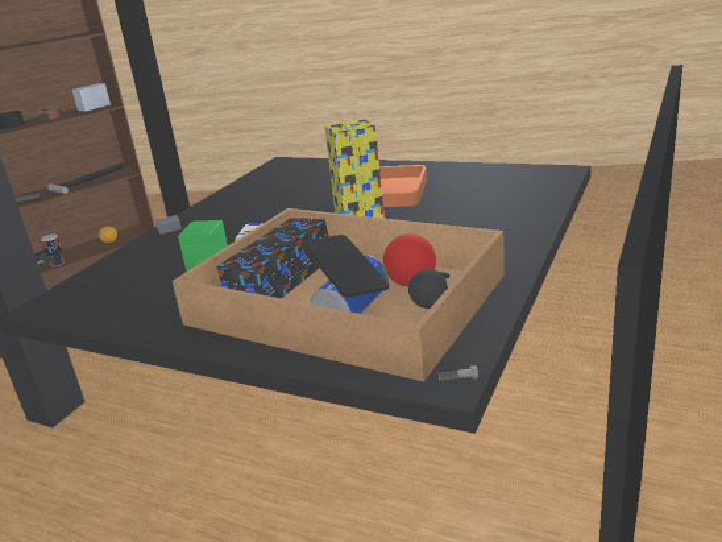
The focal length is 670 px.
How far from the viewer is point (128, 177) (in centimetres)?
278.8

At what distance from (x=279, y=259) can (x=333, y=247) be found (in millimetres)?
90

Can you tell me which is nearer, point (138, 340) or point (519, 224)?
point (138, 340)

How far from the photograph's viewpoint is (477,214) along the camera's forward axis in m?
1.283

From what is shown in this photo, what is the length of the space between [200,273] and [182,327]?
0.283 feet

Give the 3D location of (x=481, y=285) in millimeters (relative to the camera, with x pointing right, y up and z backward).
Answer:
(172, -21, -959)

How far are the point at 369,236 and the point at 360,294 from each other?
0.239 metres

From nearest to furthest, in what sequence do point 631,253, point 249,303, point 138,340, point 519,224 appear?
point 631,253 < point 249,303 < point 138,340 < point 519,224

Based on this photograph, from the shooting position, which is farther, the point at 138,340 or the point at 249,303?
the point at 138,340

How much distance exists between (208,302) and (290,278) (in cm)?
14.9

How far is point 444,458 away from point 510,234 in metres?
0.943

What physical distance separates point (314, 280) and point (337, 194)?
196 millimetres

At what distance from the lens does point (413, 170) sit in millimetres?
1505

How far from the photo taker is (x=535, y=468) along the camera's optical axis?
184.4cm

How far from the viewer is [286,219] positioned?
119.4 centimetres

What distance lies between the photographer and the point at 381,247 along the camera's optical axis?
3.707 feet

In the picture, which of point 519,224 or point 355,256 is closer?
point 355,256

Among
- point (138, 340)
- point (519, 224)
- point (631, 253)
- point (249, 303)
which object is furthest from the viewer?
point (519, 224)

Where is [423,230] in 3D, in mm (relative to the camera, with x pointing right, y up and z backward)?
(100, 65, -1074)

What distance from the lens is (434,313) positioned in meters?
0.818

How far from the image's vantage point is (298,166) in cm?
169.4

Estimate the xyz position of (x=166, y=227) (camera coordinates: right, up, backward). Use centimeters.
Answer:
(-39.9, 8.9, -136.3)

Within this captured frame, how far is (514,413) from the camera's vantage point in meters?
2.060
